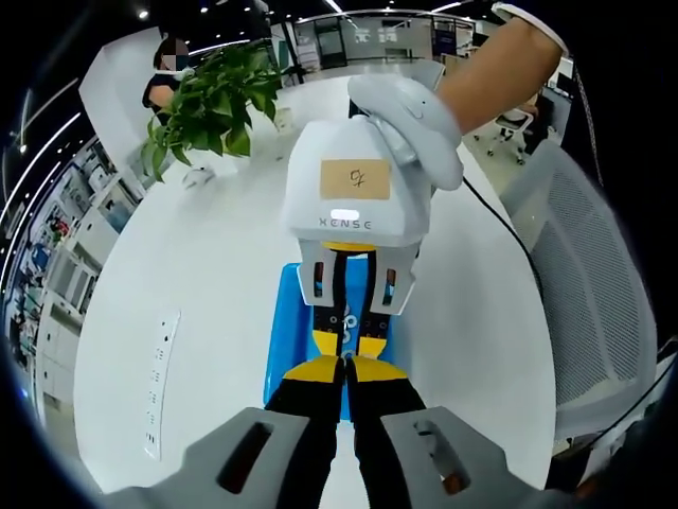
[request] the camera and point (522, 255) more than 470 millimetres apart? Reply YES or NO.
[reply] NO
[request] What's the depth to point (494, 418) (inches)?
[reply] 6.3
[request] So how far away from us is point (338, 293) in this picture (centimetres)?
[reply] 16.5
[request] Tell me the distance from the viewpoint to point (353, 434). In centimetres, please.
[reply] 18.6
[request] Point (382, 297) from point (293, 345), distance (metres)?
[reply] 0.147
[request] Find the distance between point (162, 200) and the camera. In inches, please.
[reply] 22.4
